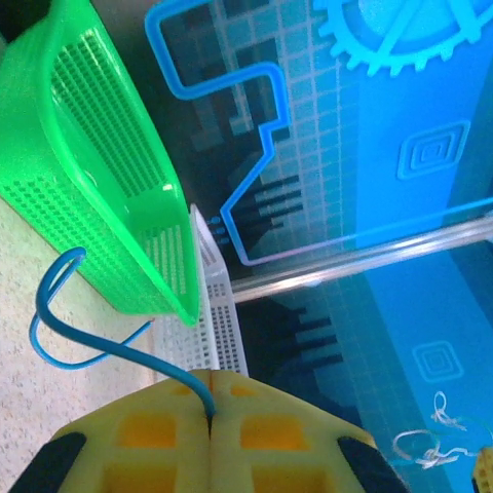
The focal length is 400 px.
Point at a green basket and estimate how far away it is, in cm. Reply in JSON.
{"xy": [73, 127], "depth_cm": 52.2}
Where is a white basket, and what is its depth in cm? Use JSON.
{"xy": [212, 346], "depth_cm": 55.0}
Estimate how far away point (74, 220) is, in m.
0.359
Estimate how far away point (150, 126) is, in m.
0.563
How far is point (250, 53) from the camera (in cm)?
51.9
